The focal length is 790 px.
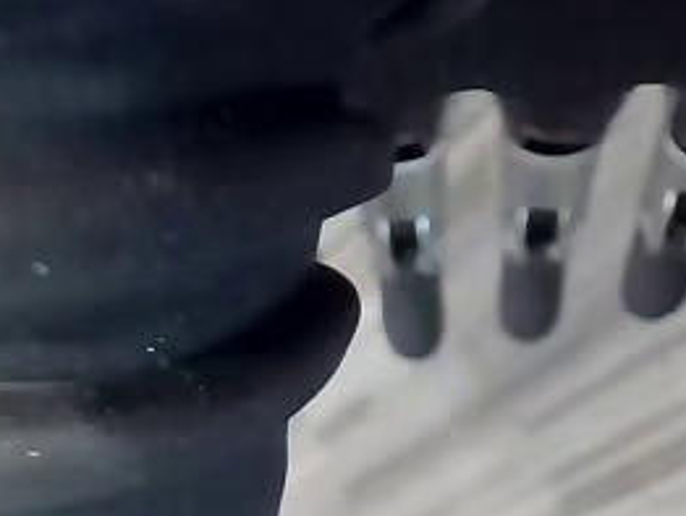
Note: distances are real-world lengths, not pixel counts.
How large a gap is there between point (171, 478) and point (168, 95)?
2.4 cm

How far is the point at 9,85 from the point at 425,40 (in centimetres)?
2.9

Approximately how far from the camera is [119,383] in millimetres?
52

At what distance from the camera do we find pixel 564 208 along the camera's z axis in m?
0.129

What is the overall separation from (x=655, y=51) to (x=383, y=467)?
2.443 feet

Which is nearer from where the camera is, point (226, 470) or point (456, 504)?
point (226, 470)

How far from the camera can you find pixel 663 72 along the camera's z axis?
74 millimetres

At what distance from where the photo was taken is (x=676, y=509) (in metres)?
0.570

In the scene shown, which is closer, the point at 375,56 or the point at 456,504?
the point at 375,56

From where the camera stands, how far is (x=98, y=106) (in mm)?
45

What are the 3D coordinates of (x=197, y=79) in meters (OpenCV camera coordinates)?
(-0.007, -0.009, 0.046)

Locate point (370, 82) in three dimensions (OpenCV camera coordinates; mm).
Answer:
(2, -11, 57)

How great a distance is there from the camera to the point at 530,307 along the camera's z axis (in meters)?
0.201

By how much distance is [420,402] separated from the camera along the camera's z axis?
751 mm

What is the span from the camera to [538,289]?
7.55 inches

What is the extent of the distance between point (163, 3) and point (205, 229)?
0.012 metres

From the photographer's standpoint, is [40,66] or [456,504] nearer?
[40,66]

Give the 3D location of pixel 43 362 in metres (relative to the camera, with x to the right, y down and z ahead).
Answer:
(-0.018, 0.007, 0.051)

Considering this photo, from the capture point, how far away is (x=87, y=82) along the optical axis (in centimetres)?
4.4
